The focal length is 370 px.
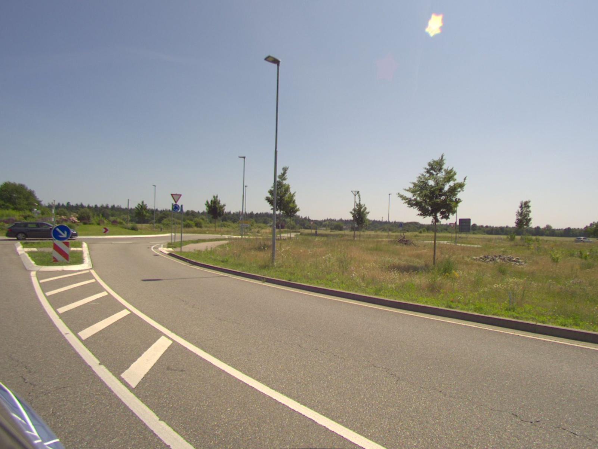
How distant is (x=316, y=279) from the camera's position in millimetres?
12045

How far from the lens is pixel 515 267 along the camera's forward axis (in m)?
16.6

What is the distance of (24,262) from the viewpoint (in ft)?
51.8

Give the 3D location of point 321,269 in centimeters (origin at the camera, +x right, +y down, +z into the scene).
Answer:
(83, 159, 1362)

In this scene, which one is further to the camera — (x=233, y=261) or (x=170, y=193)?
(x=170, y=193)

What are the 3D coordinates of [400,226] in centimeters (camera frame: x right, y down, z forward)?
(1313, 26, 4731)

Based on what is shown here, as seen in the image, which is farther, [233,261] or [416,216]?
[233,261]

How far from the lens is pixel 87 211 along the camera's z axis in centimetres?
4380

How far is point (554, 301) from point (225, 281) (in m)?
9.18

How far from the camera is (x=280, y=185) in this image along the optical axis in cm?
2476

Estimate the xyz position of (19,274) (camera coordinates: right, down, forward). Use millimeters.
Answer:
(-8965, 1570, 12441)

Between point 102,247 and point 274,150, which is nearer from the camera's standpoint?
point 274,150

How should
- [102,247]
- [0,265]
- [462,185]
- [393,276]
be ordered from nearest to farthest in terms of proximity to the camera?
1. [393,276]
2. [462,185]
3. [0,265]
4. [102,247]

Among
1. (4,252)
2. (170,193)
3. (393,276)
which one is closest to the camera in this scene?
(393,276)

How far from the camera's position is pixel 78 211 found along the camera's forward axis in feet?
144

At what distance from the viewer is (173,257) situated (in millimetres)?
21442

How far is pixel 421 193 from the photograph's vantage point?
13954mm

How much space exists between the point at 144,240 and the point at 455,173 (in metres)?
30.9

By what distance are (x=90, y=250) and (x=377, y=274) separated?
767 inches

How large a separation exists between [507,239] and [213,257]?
53.8 m

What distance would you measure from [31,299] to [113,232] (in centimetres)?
3521

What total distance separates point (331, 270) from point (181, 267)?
7.18 metres

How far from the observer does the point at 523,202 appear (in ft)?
161
